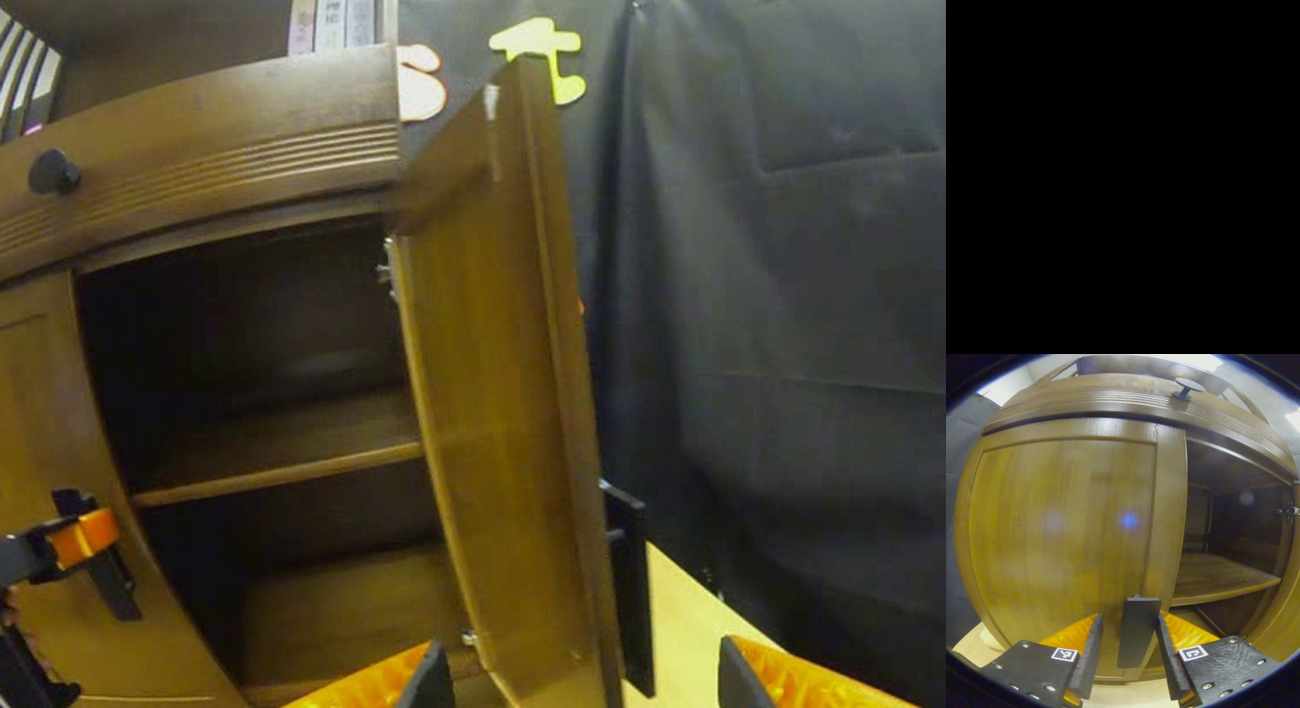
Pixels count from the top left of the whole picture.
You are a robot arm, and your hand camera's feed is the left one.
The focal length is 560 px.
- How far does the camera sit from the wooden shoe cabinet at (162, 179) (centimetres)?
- 37.6 centimetres.
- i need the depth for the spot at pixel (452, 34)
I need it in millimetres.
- 1100 millimetres.
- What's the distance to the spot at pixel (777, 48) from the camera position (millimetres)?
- 705 millimetres.
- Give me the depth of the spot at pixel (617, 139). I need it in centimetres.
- 117.4 centimetres.
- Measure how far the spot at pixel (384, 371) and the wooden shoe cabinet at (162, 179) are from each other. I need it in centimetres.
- 46.5 centimetres.
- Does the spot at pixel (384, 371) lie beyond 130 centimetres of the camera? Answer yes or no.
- No.
